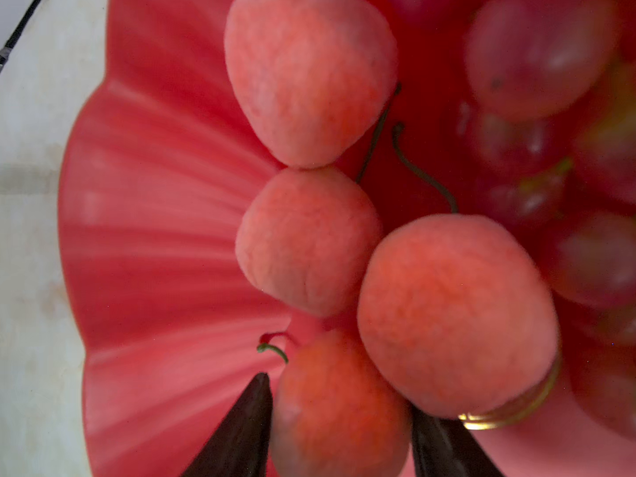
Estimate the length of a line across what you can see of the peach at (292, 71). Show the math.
Actual size: about 3.6 cm
Edges: (246, 115), (367, 2)
Apparent size = sqrt((367 - 246)^2 + (115 - 2)^2) = 166 px
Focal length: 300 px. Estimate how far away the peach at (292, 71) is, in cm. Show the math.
Distance from the camera = focal length * actual size / apparent size = 300 * 3.6 / 166 = 6.5 cm
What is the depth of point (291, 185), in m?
0.08
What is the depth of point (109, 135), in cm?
9.4
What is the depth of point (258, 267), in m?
0.08
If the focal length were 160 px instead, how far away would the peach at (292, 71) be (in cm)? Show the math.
Distance from the camera = focal length * actual size / apparent size = 160 * 3.6 / 166 = 3.5 cm
